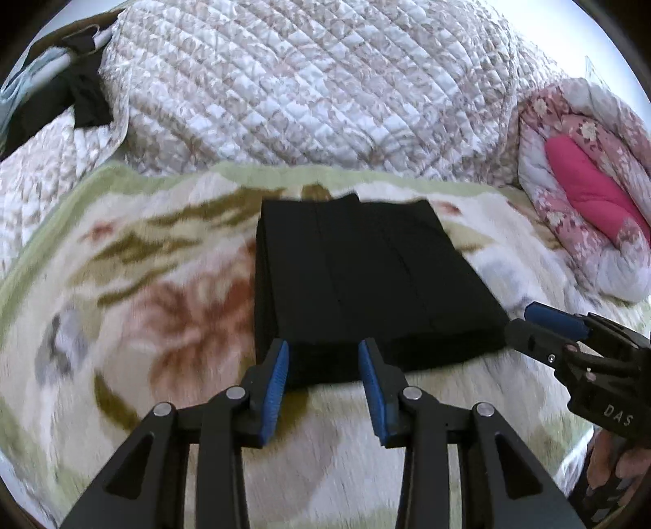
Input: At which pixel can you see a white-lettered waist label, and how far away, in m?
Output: white-lettered waist label not found
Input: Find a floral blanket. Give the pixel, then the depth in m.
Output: [162, 285], 0.200 m
